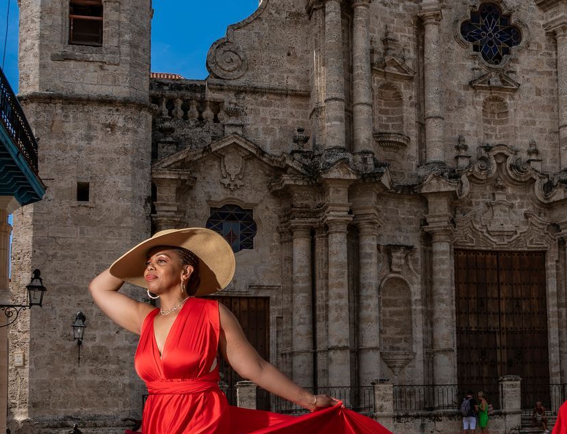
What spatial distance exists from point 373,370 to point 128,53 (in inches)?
352

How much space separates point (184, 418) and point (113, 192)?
19.7 meters

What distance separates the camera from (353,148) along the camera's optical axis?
2660 centimetres

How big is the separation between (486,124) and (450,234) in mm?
3472

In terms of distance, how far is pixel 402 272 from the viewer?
26311 mm

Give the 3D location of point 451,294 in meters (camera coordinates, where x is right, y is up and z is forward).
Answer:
(4.02, -1.84, 26.27)

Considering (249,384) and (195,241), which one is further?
(249,384)

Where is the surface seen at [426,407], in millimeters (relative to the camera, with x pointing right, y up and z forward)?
(3302, -4418, 25517)

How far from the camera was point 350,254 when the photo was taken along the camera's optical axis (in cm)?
2604

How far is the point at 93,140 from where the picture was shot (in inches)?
963

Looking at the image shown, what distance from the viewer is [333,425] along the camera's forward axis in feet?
18.5

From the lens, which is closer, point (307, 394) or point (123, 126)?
point (307, 394)

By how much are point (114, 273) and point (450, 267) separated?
21.4 metres

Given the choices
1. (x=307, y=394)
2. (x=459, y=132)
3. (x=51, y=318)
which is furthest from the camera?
(x=459, y=132)

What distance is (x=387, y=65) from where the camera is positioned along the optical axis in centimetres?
2731

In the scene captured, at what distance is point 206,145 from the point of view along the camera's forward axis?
25779mm

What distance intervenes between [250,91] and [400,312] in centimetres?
645

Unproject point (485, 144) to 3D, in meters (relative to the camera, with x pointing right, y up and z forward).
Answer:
(5.15, 1.87, 27.99)

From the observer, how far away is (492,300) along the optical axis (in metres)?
26.9

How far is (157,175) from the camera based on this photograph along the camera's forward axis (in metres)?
25.0

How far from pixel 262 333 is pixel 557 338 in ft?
23.6

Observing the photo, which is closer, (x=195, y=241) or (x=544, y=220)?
(x=195, y=241)

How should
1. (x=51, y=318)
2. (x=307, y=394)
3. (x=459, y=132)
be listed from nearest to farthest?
(x=307, y=394), (x=51, y=318), (x=459, y=132)
